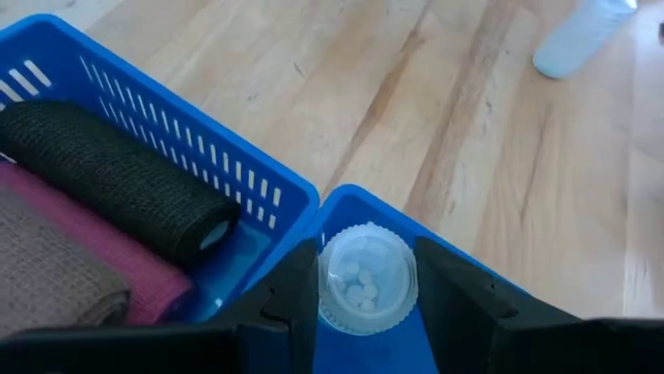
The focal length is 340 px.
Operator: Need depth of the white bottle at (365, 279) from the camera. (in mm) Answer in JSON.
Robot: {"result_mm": 95}
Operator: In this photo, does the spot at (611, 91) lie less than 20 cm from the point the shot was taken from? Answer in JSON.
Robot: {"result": false}
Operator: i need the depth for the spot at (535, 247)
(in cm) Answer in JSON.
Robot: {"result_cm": 21.6}
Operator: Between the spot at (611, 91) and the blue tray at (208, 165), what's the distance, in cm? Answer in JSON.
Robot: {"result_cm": 34.8}
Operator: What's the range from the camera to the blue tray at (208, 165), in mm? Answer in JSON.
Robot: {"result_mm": 161}
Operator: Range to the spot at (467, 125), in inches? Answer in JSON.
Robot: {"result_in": 9.9}
